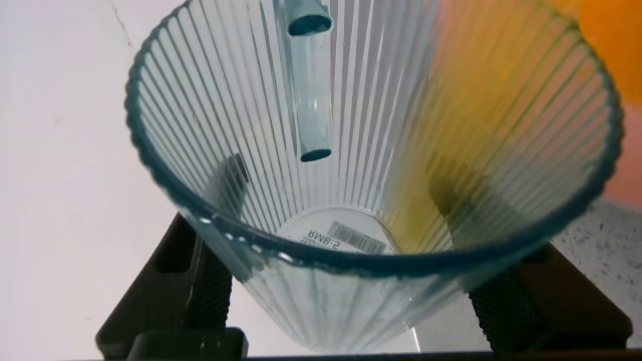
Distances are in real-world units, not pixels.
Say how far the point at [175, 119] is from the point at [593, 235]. My estimate is 21.8 cm.
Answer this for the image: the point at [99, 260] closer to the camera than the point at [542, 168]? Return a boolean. false
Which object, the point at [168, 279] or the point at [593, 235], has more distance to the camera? The point at [593, 235] is further.
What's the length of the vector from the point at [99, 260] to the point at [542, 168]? Around 44.9 cm, point to point.
